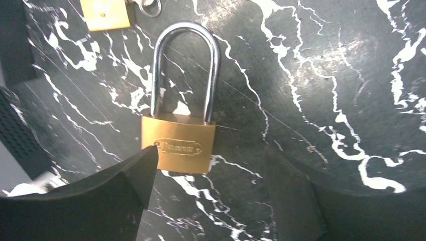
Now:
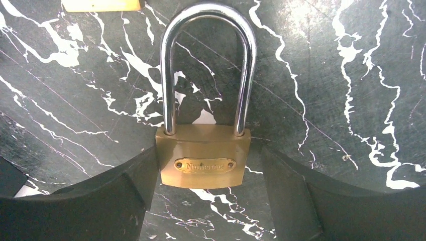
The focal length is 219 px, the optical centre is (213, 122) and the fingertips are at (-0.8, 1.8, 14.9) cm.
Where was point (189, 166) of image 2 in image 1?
[165, 146]
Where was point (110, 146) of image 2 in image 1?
[113, 135]
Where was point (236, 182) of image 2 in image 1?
[205, 167]
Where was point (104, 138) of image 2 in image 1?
[109, 128]
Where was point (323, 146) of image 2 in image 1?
[286, 136]
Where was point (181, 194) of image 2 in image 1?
[169, 186]
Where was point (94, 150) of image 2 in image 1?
[102, 139]
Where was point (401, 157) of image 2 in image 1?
[366, 149]
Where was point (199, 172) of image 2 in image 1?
[172, 153]
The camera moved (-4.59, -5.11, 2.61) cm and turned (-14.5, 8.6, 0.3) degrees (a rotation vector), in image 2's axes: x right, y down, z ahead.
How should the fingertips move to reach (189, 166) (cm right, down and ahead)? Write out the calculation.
Same point in image 1: (165, 146)
Lens distortion: small
Corrected for the turn = (165, 146) rotated by (14.5, -8.6, -0.3) degrees = (129, 90)
Disparity in y = 90 − 166 = -76 px
Pixels from centre = 90 − 122 = -32 px
Depth = (focal length × move down − pixels from centre × move ahead) / disparity = (219 × (-5.11) − (-32) × 2.61) / (-76) = (-1119.09 − (-83.52)) / (-76) = -1035.57 / (-76) = 13.6 cm
Right of the camera = (x − centre x) × depth / focal length = (189 − 213) × 13.6 / 219 = -1.5 cm
Down from the camera = (y − centre y) × depth / focal length = (166 − 122) × 13.6 / 219 = 2.7 cm
From the fingertips = (right, down, depth) − fingertips = (-1.5, 2.7, 13.6) − (-0.8, 1.8, 14.9) = (-0.7, 0.9, -1.3) cm
Between the fingers? yes
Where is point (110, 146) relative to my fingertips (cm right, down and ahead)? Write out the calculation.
Same point in image 1: (113, 135)
Lens distortion: small
Corrected for the turn = (113, 135) rotated by (14.5, -8.6, -0.3) degrees = (68, 78)
Disparity in y = 78 − 146 = -68 px
Pixels from centre = 78 − 122 = -44 px
Depth = (focal length × move down − pixels from centre × move ahead) / disparity = (219 × (-5.11) − (-44) × 2.61) / (-68) = (-1119.09 − (-114.84)) / (-68) = -1004.25 / (-68) = 14.8 cm
Right of the camera = (x − centre x) × depth / focal length = (110 − 213) × 14.8 / 219 = -7.0 cm
Down from the camera = (y − centre y) × depth / focal length = (146 − 122) × 14.8 / 219 = 1.6 cm
From the fingertips = (right, down, depth) − fingertips = (-7.0, 1.6, 14.8) − (-0.8, 1.8, 14.9) = (-6.2, -0.2, -0.1) cm
Between the fingers? no
